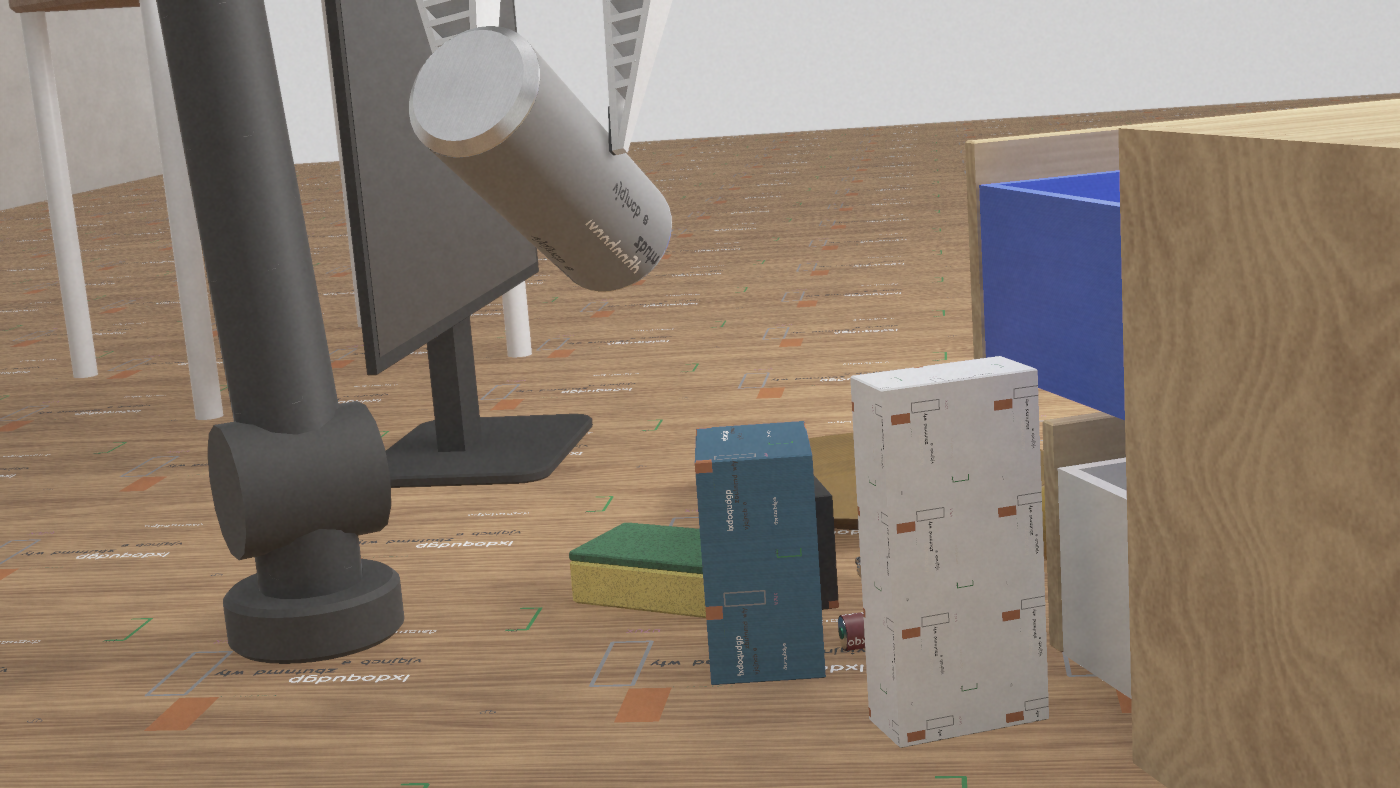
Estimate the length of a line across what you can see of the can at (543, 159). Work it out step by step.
True size ~ 5.1 cm
Edge pixels: (495, 208), (590, 113)
Apparent size = sqrt((590 - 495)**2 + (208 - 113)**2) = 134 px
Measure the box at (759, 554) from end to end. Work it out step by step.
True size ~ 14.7 cm
Edge pixels: (751, 425), (768, 681)
Apparent size = sqrt((768 - 751)**2 + (681 - 425)**2) = 257 px
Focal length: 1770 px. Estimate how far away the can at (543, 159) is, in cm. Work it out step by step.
Distance = focal length * true size / apparent size = 1770 * 5.1 / 134 = 67.4 cm
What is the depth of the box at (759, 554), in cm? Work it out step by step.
Distance = focal length * true size / apparent size = 1770 * 14.7 / 257 = 101.2 cm
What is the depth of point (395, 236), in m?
1.361
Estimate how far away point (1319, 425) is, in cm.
67.7
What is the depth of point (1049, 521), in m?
0.956
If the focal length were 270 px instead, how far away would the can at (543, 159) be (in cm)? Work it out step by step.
Distance = focal length * true size / apparent size = 270 * 5.1 / 134 = 10.3 cm
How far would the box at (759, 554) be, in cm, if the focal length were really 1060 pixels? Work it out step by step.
Distance = focal length * true size / apparent size = 1060 * 14.7 / 257 = 60.6 cm
